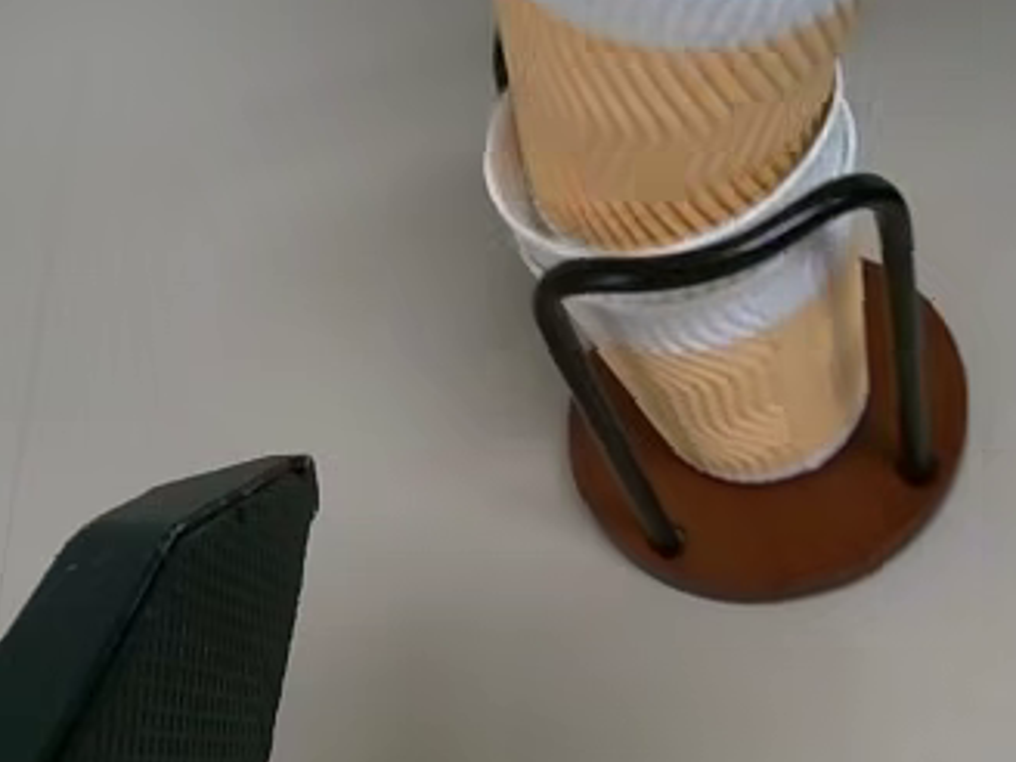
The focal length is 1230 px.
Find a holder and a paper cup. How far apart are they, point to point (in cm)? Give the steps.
Holder: pixel (754, 540), depth ≈ 28.5 cm
Paper cup: pixel (670, 4), depth ≈ 17.3 cm
Difference across the image ≈ 9.2 cm
Depth difference = 28.5 − 17.3 = 11.2 cm
Total distance = √(difference across the image² + depth difference²) = √(9.2² + 11.2²) = 14.5 cm
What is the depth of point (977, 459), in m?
0.296
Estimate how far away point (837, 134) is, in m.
0.216
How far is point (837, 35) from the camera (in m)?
0.190
